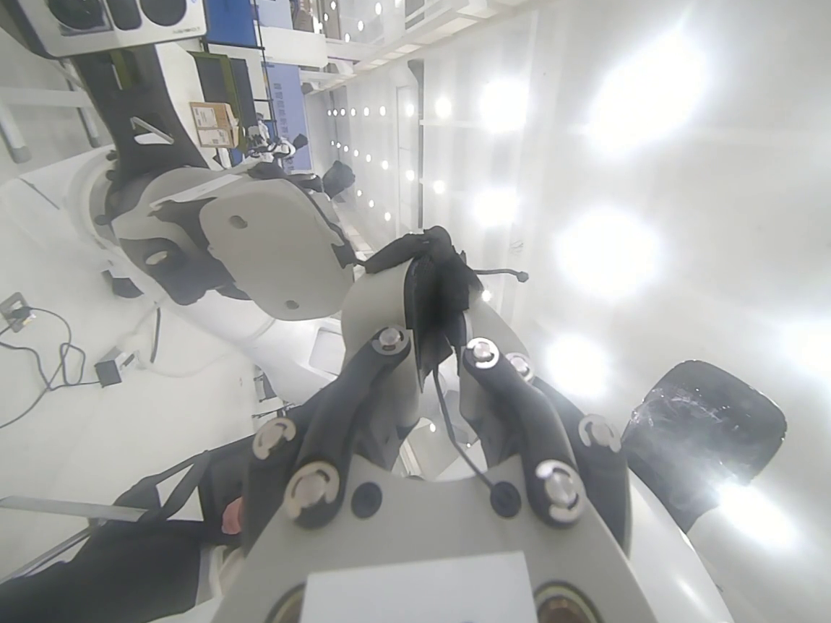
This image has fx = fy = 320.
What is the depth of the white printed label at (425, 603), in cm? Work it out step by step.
Physical size: about 3.5 cm
Endpoints: (303, 603), (533, 603)
Size in the image = 533 - 303 = 230 px
Distance = focal length * physical size / size in the image = 320 * 3.5 / 230 = 4.9 cm
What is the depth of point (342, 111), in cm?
740.0
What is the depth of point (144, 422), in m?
1.914
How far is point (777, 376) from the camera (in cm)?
291.9
